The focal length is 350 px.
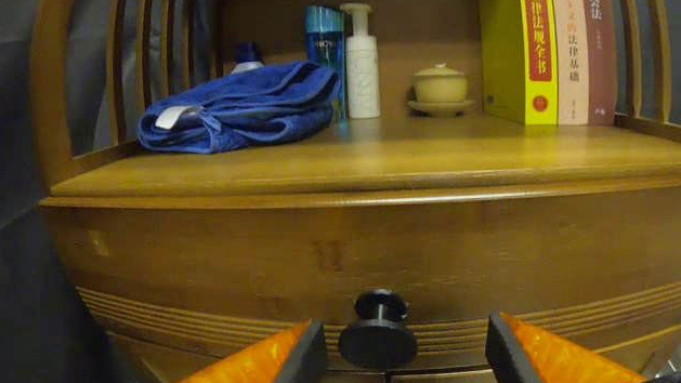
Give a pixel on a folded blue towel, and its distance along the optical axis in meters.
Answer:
(240, 107), 0.291 meters

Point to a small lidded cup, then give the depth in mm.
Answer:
(440, 84), 411 mm

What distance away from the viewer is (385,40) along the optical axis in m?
0.479

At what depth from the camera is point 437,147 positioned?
0.772 feet

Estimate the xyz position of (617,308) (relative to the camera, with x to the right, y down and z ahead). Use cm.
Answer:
(18.6, 9.7, 17.7)

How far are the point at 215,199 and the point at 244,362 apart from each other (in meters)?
0.110

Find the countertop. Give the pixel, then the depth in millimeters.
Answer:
[396,161], 207 millimeters

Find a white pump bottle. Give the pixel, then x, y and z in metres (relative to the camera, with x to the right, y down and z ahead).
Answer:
(361,64), at (0.023, -0.197, 0.452)

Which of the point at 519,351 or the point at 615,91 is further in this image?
the point at 615,91

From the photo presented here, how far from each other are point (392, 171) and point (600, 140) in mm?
193

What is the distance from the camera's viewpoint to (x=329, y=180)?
185 millimetres

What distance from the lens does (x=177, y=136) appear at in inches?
12.27

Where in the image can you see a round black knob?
(377, 333)

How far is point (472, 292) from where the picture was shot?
184mm

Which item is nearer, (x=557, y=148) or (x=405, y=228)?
(x=405, y=228)

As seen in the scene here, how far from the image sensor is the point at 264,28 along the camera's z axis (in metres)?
0.500

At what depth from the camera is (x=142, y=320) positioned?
0.782 feet

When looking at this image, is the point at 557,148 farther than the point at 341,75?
No

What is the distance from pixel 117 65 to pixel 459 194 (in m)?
0.363

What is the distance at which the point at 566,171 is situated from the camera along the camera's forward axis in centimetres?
16.1

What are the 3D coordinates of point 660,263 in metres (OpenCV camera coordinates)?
(0.213, 0.060, 0.162)

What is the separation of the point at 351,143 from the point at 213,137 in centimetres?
11.7
